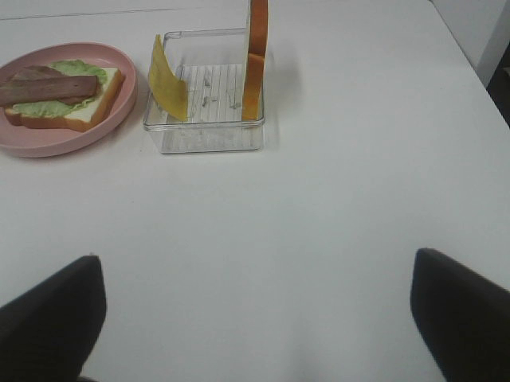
From the tips of the fingers, how far is it to the bread slice seen at x=80, y=119?
42.6 cm
